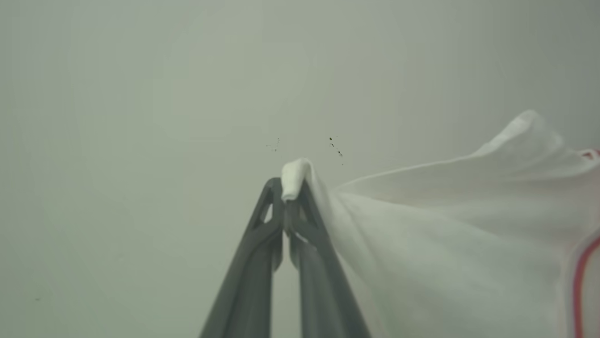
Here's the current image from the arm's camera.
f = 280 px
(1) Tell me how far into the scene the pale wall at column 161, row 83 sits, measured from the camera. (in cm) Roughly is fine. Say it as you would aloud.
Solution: Forty-two centimetres.
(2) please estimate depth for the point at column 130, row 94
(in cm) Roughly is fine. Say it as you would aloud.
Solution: Forty-one centimetres.
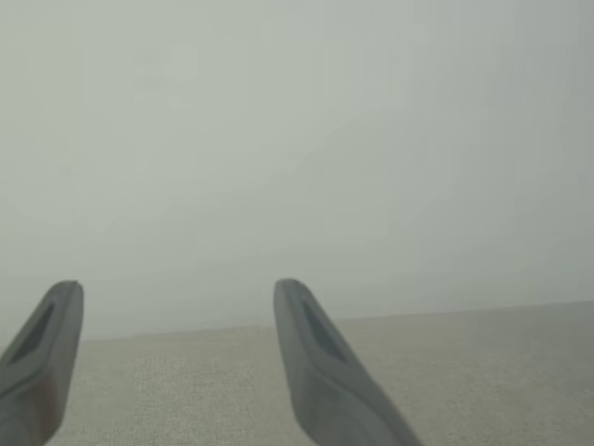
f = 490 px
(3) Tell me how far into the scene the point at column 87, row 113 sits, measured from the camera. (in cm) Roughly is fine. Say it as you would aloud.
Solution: Fifty-five centimetres.
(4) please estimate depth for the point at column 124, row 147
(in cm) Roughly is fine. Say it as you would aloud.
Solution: Fifty-seven centimetres.
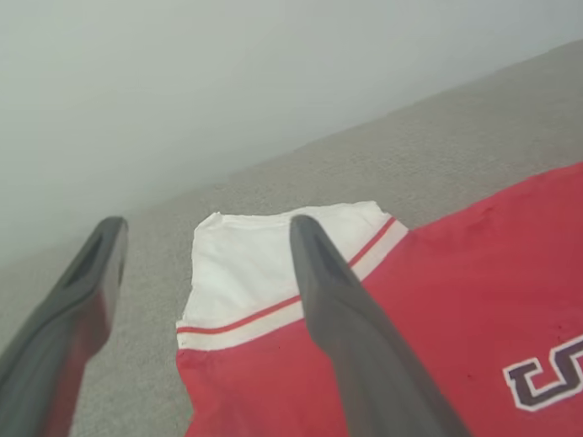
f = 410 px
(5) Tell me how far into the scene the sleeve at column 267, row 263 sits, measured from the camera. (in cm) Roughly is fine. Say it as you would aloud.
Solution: Twenty-nine centimetres.
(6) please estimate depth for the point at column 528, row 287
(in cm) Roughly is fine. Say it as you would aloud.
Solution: Twenty-six centimetres.
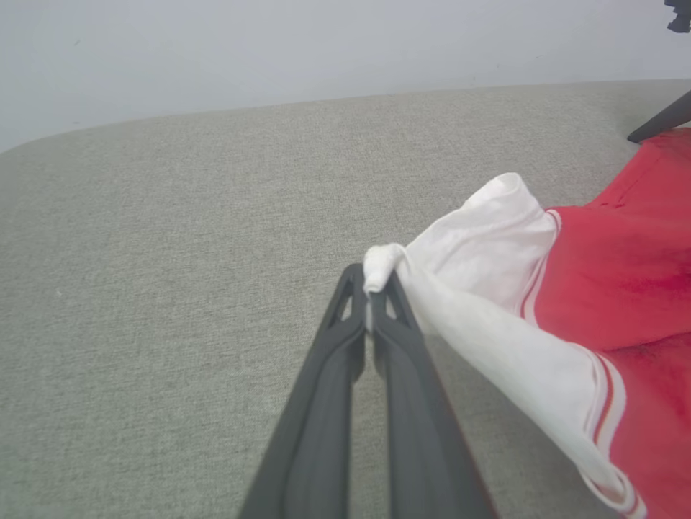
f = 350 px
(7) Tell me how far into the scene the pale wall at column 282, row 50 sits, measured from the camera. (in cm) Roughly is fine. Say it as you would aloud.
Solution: Fifty-one centimetres.
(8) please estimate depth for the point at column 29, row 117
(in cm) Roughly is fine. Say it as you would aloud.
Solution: Fifty-five centimetres.
